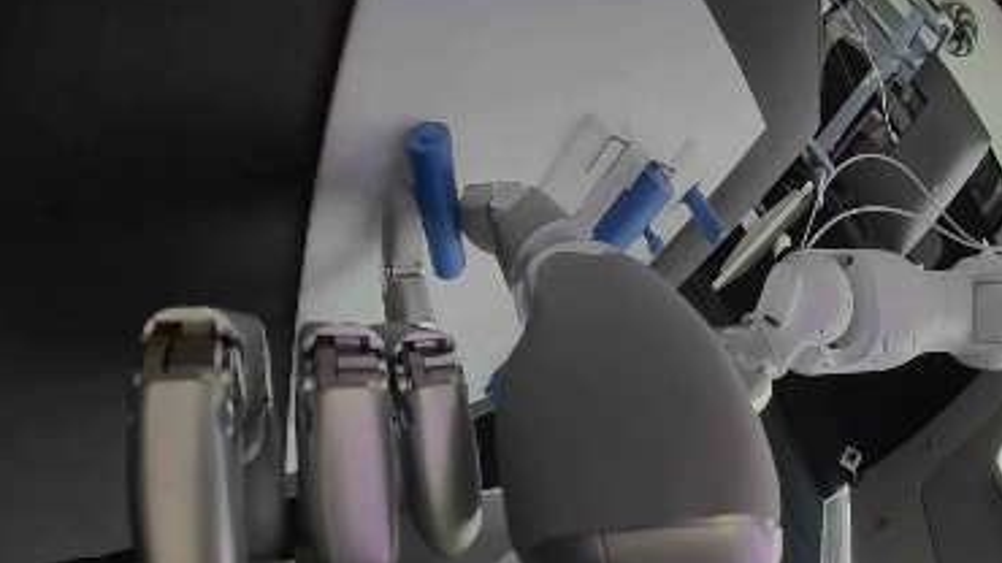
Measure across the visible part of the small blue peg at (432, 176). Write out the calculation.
True span ≈ 5.2 cm
Edges: (426, 122), (444, 278)
Apparent span = √((444 - 426)² + (278 - 122)²) = 157 px
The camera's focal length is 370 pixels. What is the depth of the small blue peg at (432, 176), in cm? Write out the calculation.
Depth = focal length × true span / apparent span = 370 × 5.2 / 157 = 12.3 cm
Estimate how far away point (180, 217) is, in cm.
8.9
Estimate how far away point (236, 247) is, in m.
0.109
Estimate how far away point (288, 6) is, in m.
0.071
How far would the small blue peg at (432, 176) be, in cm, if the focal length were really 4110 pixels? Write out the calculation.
Depth = focal length × true span / apparent span = 4110 × 5.2 / 157 = 136.1 cm
